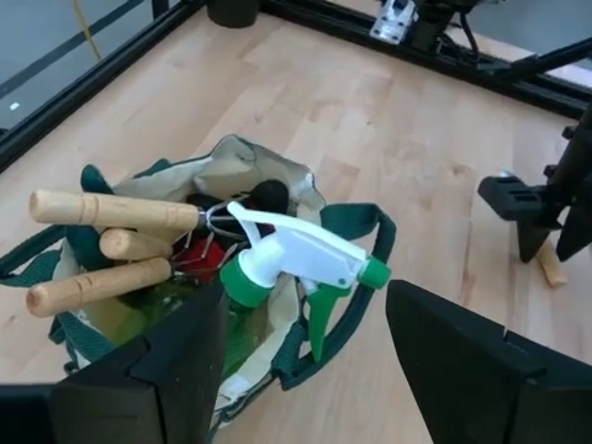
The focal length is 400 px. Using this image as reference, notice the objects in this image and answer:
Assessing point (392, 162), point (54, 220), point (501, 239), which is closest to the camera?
point (54, 220)

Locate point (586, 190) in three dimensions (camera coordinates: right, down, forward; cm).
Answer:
(25.9, -2.8, 37.5)

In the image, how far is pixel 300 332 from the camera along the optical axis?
0.674 ft

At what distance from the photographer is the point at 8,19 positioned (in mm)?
2023

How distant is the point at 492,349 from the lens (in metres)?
0.068

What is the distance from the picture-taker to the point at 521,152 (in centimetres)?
59.0

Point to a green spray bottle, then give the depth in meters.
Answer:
(289, 267), 0.215 meters

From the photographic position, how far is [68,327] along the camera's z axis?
7.44 inches

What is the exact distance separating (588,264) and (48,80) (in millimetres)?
2104

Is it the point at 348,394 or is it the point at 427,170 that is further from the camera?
the point at 427,170

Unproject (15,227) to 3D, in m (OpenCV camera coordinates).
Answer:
(-0.273, 0.005, 0.366)

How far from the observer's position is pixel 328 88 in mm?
600

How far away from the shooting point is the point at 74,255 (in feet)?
0.660

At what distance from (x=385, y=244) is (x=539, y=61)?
555 mm

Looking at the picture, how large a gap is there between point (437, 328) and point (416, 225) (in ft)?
1.313

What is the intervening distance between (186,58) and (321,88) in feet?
0.670

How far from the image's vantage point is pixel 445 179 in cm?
52.3

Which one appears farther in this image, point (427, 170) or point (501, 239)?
point (427, 170)
